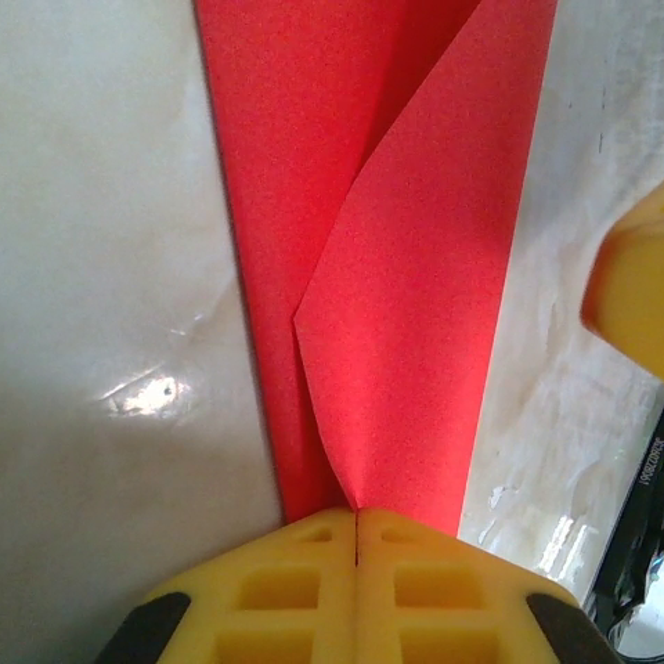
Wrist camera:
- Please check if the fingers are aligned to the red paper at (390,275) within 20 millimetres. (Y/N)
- N
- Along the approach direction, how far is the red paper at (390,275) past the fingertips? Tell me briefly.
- Looks like 21 millimetres.
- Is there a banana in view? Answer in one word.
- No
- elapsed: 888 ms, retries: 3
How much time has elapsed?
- 888 ms
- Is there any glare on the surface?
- Yes, a bright spot at left
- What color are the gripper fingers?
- The gripper fingers are yellow.
